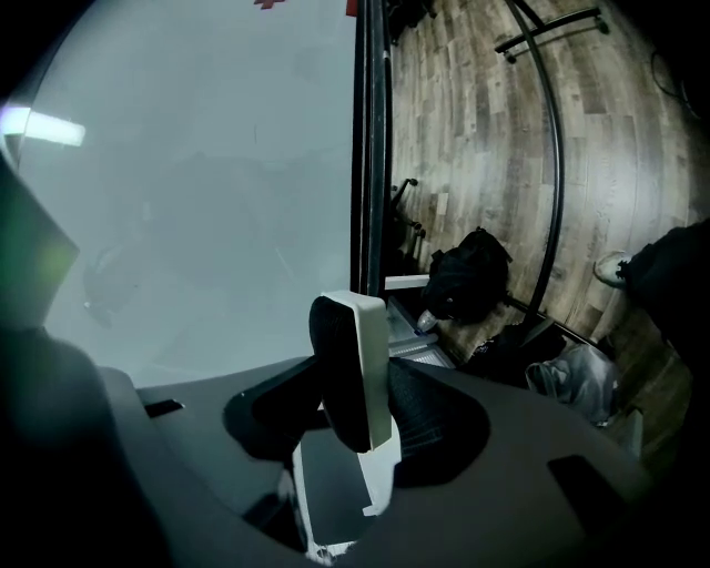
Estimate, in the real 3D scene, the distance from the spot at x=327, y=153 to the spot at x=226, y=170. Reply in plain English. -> roughly 74 mm
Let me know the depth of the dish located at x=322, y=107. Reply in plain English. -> I don't see any dish in this image.
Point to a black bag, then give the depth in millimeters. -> x=472, y=279, 797 mm
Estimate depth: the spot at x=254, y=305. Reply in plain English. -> 126 mm, roughly.
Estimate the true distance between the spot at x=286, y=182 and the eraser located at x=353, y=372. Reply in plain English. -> Roughly 130 mm in a straight line.
